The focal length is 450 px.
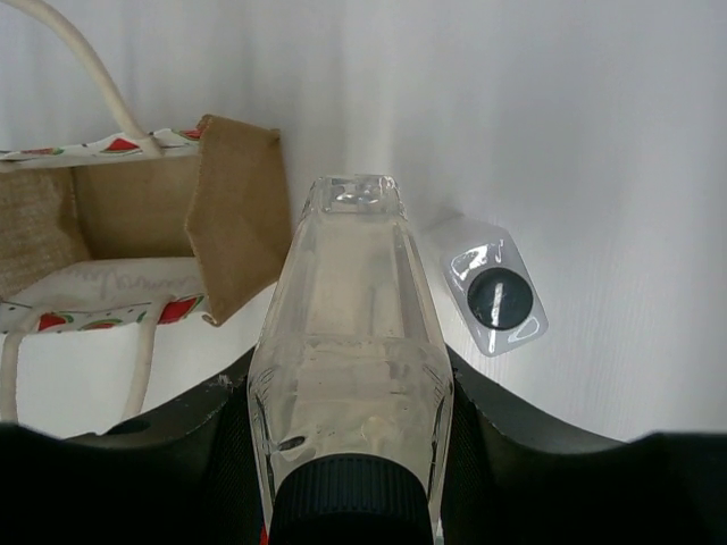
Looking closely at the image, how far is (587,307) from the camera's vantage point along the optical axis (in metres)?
0.43

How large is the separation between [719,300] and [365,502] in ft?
1.59

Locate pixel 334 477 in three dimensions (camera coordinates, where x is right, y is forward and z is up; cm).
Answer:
(-0.6, 8.6, -3.9)

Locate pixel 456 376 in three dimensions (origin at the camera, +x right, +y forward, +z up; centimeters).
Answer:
(2.2, 10.4, -2.3)

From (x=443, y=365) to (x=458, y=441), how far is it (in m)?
0.03

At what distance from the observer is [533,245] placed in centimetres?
42.4

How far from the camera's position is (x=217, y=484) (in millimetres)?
73

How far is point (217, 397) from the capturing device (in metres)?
0.09

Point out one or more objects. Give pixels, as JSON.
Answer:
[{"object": "slim pale grey bottle", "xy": [352, 329]}]

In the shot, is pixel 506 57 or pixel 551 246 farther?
pixel 551 246

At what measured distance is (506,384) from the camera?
452 mm

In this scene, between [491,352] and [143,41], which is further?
[143,41]

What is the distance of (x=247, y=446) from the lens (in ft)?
0.30

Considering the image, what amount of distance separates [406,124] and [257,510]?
37.0cm

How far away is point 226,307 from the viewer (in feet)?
0.98

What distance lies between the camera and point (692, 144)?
1.312 ft

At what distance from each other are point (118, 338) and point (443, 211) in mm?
361

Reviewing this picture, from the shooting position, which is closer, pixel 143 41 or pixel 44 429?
pixel 143 41
